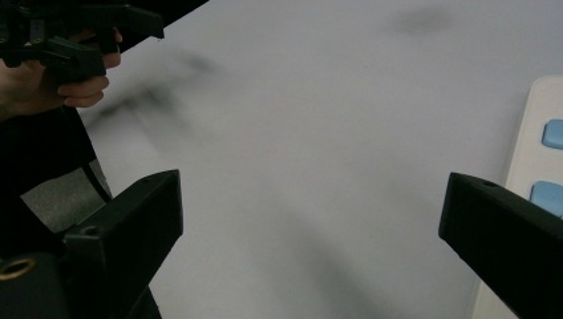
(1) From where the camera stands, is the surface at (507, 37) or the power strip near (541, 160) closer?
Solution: power strip near (541, 160)
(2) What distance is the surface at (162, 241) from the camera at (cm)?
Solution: 8.0
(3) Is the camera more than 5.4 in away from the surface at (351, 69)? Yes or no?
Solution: Yes.
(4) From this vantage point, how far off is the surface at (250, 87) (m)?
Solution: 0.318
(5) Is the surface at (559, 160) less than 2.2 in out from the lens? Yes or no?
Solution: No.
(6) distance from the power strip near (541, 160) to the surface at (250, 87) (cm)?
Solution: 25.3
